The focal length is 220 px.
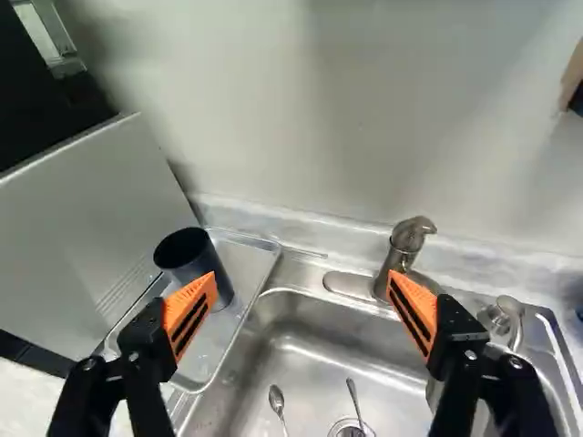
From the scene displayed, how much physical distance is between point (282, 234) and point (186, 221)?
0.24m

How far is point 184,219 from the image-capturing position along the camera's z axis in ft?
1.71

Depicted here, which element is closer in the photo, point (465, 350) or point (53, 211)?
point (465, 350)

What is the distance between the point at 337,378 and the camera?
52.3 centimetres

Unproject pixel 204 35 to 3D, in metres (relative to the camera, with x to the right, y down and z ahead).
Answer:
(-0.147, -0.297, 0.328)

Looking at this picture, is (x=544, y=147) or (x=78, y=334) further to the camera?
(x=78, y=334)

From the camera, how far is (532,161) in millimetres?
307

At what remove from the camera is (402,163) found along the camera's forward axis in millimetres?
370

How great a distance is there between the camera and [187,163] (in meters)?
0.53

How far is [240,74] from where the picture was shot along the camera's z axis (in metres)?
0.35

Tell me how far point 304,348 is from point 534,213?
1.801 feet

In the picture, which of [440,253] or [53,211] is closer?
[53,211]

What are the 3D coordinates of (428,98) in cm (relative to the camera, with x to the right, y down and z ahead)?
(17.9, -17.9, 29.8)

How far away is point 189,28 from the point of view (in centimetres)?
32.8

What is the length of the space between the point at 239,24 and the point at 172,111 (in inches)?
8.93

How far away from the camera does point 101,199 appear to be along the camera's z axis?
0.35 metres

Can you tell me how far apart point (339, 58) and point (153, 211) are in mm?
430
